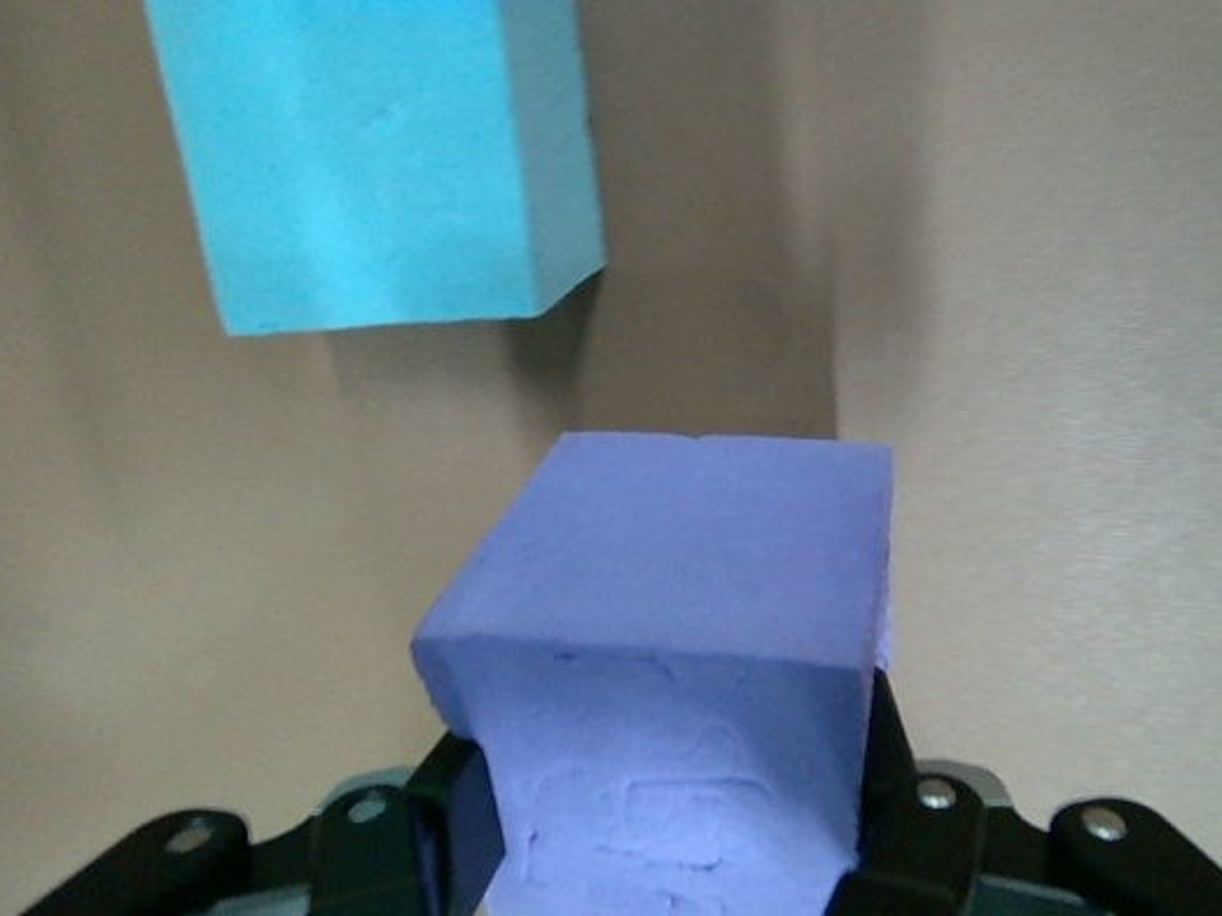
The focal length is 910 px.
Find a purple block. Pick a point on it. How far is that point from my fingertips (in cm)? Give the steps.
Where the fingertips would meet: pixel (686, 706), depth ≈ 16.4 cm
Purple block: pixel (655, 648), depth ≈ 11.6 cm
Ahead = object depth − fingertip depth = 11.6 − 16.4 = -4.8 cm
Right of the fingertips ≈ -0.1 cm
Down from the fingertips ≈ -2.5 cm
Total distance = √(ahead² + right² + down²) = √((-4.8)² + (-0.1)² + (-2.5)²) = 5.4 cm
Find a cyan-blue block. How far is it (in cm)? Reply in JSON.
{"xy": [379, 106], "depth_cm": 14.7}
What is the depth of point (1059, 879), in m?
0.10
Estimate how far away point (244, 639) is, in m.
0.26
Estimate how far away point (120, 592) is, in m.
0.26
